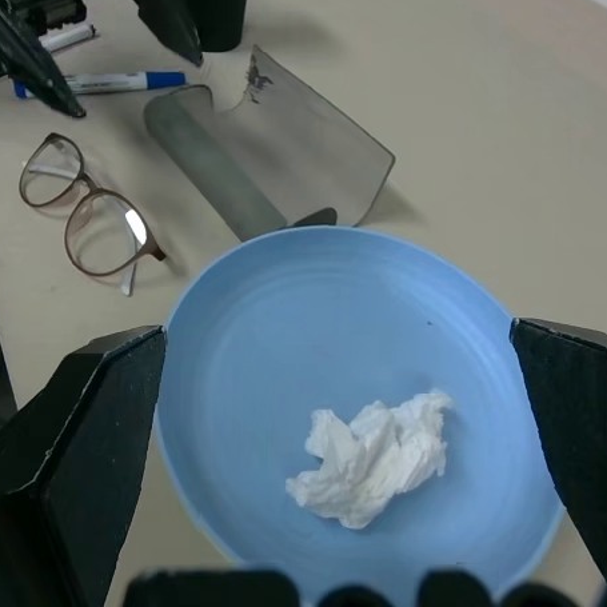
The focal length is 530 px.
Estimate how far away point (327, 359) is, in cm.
27.0
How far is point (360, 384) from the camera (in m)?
0.26
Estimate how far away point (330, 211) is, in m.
0.32
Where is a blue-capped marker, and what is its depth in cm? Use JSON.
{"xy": [86, 83], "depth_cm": 40.3}
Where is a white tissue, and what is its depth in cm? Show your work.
Pixel: (379, 456)
Edges: (362, 410), (380, 512)
Size in pixels = sqrt((380 - 362)^2 + (512 - 410)^2) = 104 px
Actual size ≈ 4.1 cm
Depth = focal length * actual size / size in pixels = 530 * 4.1 / 104 = 20.9 cm
